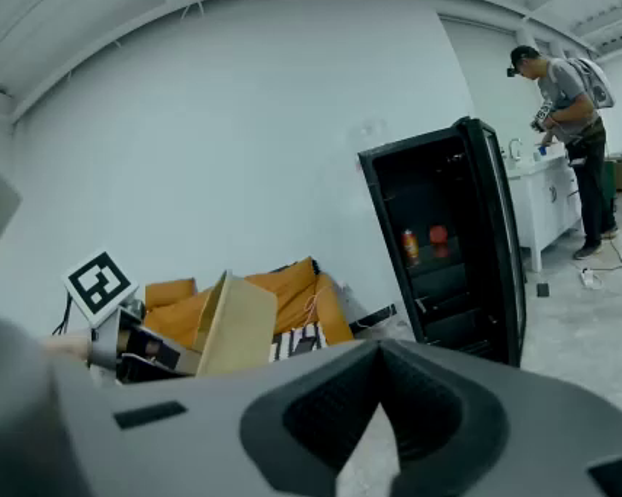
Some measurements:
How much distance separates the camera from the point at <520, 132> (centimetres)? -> 153.6 cm
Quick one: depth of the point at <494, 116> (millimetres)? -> 1495 mm
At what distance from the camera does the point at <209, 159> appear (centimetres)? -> 129.9 cm
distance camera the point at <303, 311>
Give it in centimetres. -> 117.2 cm
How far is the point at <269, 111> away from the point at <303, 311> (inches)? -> 47.4 in
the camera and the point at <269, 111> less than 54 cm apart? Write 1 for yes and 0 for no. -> 0
